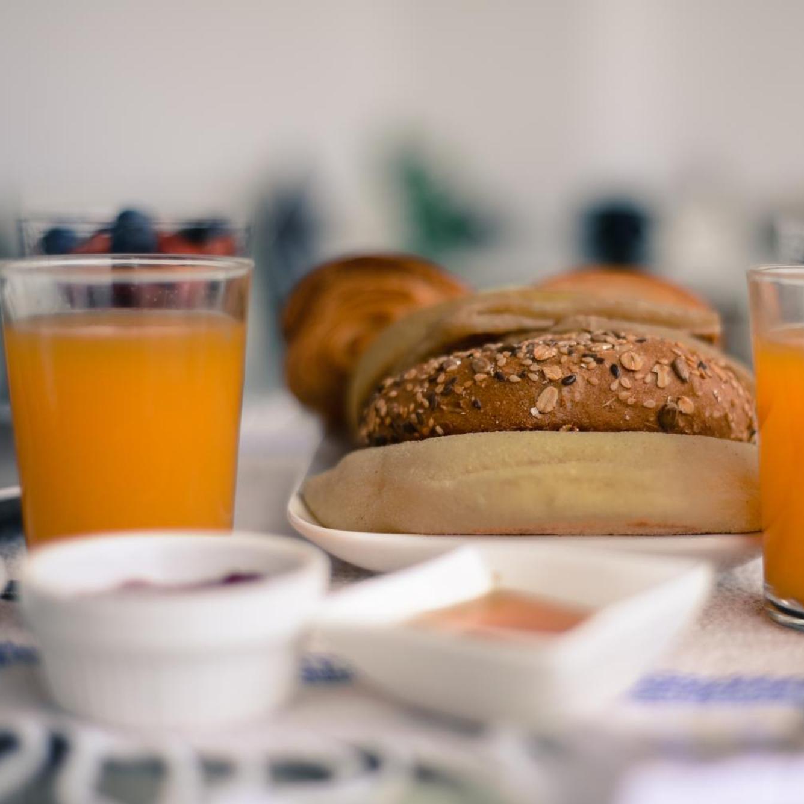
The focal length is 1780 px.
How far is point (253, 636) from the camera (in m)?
0.484
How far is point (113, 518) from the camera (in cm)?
59.2
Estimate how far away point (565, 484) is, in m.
0.596
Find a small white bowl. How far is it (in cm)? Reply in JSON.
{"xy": [500, 663], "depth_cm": 46.4}
